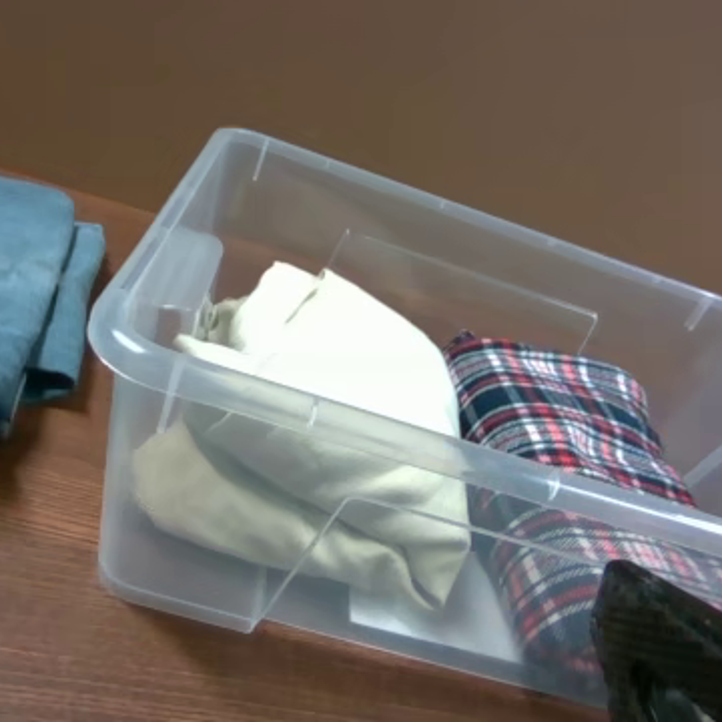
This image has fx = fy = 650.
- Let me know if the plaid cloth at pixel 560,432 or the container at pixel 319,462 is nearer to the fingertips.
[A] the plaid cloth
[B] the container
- [B] the container
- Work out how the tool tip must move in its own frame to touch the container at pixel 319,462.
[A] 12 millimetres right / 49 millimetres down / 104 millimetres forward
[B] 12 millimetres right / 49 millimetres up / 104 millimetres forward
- [A] 12 millimetres right / 49 millimetres down / 104 millimetres forward
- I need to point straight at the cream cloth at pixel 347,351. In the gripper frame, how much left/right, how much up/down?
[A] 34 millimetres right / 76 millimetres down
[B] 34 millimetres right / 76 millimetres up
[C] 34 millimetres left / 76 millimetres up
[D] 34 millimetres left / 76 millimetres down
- [A] 34 millimetres right / 76 millimetres down
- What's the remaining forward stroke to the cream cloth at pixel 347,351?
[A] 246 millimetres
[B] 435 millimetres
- [A] 246 millimetres
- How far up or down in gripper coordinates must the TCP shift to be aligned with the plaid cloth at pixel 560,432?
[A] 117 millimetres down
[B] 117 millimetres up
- [A] 117 millimetres down
